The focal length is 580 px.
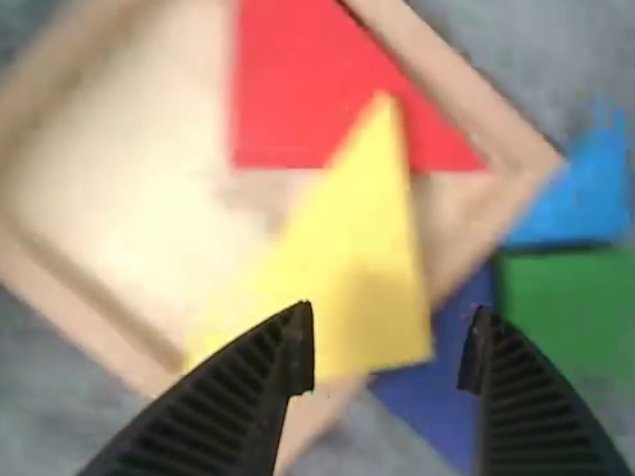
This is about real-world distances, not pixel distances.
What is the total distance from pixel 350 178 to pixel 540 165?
0.167ft

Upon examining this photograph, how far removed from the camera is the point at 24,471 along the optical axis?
166 mm

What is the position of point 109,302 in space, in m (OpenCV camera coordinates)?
(-0.056, 0.017, 0.160)

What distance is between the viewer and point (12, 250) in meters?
0.155

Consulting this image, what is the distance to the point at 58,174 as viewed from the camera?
0.159m

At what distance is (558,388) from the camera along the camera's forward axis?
0.096m

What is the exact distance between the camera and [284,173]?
0.519ft

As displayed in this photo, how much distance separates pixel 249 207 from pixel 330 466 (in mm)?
77

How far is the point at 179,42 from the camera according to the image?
0.511ft

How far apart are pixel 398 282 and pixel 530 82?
2.70 inches

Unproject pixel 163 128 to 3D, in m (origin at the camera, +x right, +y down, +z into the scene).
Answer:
(-0.041, -0.029, 0.158)

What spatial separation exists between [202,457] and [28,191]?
0.106m

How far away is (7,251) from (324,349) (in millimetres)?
86

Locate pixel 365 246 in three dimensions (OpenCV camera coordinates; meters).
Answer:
(0.012, 0.002, 0.148)

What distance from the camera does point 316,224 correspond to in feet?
0.502

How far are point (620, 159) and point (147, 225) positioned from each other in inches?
5.05

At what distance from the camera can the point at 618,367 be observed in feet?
0.516

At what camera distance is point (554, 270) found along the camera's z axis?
15.5cm
